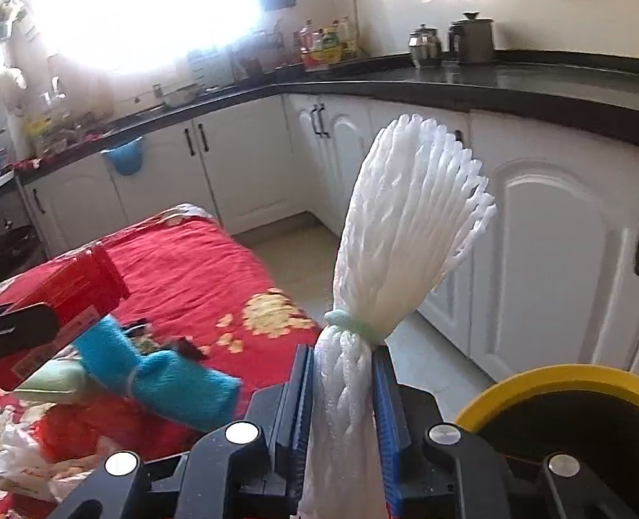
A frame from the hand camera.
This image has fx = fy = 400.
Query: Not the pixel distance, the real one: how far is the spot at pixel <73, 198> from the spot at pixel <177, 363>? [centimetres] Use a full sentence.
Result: The actual distance between the spot at pixel <73, 198> and the spot at pixel <177, 363> is close to 159.8 centimetres.
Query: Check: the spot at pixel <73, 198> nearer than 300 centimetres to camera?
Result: Yep.
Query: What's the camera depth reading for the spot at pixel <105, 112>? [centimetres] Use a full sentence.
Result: The depth at the spot at pixel <105, 112> is 188.0 centimetres.
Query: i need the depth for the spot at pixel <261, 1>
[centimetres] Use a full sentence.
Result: From the lens, the spot at pixel <261, 1> is about 187.4 centimetres away.
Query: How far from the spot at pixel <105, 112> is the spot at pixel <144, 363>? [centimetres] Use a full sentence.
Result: distance from the spot at pixel <144, 363> to the spot at pixel <105, 112> is roughly 211.9 centimetres
